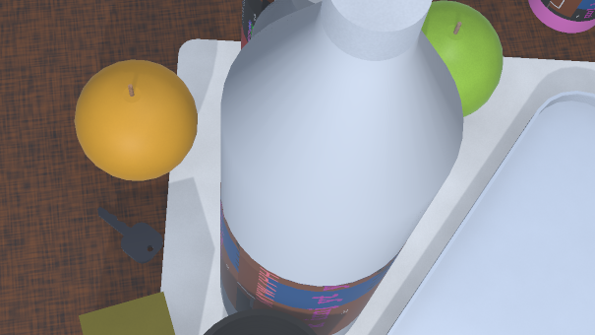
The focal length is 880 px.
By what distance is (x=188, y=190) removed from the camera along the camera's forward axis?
0.55 meters

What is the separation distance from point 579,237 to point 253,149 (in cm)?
32.5

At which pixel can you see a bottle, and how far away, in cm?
(334, 143), 27.9 cm

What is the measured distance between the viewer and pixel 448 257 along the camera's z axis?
0.54 metres

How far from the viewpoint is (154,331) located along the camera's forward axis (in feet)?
1.53

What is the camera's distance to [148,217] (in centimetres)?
54.2

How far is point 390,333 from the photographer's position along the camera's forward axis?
0.51 m

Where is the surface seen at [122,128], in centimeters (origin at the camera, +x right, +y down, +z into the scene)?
(-9.8, -2.2, 49.4)

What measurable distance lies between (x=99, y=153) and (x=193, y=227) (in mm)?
75

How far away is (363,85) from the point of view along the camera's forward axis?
26.4 cm

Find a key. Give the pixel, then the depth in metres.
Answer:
[135,237], 0.532 metres

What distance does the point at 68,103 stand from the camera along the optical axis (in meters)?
0.57

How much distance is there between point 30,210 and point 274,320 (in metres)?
0.20

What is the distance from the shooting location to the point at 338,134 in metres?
0.28

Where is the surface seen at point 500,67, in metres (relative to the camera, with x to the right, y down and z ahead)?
(0.124, -0.061, 0.542)
